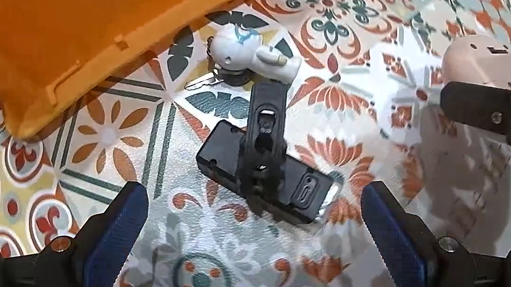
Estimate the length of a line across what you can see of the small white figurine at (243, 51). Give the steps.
True size ≈ 5.1 cm
Edges: (210, 44), (299, 65)
Apparent size = √((299 - 210)² + (65 - 44)²) = 91 px
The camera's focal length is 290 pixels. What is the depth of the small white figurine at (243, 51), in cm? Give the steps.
Distance = focal length × true size / apparent size = 290 × 5.1 / 91 = 16.3 cm
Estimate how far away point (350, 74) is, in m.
0.186
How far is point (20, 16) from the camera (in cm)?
10.1
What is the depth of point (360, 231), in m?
0.144
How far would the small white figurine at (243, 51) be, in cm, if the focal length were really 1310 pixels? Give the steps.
Distance = focal length × true size / apparent size = 1310 × 5.1 / 91 = 73.4 cm
